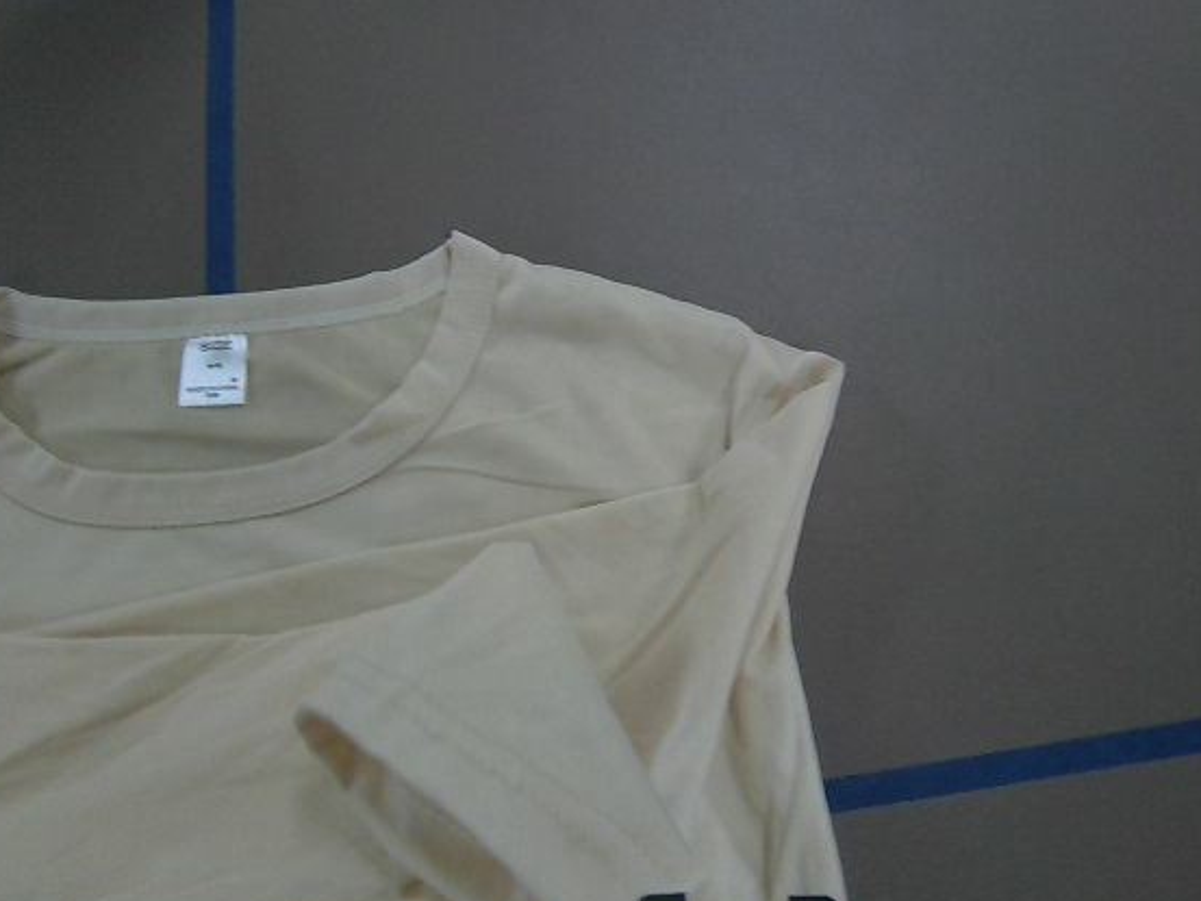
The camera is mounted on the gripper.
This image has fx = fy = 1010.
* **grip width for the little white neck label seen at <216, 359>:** 2.2 cm
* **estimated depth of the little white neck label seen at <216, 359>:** 34.4 cm
